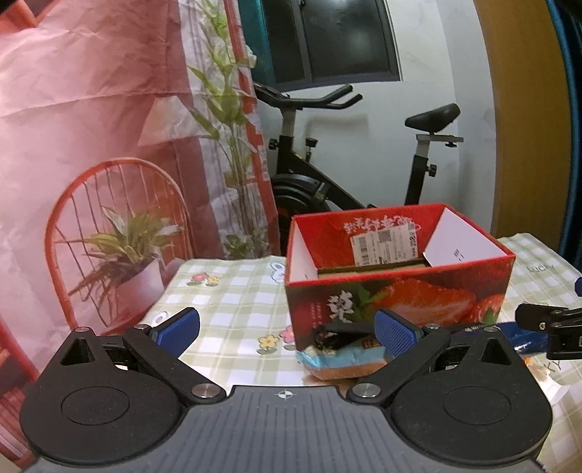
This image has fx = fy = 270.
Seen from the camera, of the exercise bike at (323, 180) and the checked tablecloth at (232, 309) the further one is the exercise bike.
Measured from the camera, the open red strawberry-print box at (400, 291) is 29 cm away.
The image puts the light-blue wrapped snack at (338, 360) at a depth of 25 cm.
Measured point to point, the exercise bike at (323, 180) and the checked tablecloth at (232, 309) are 84 cm apart.
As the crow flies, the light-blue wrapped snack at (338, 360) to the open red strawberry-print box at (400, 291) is 11 cm.
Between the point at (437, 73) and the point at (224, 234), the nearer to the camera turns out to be the point at (224, 234).
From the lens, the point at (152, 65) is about 50 cm away.
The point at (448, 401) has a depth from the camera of 5 cm.
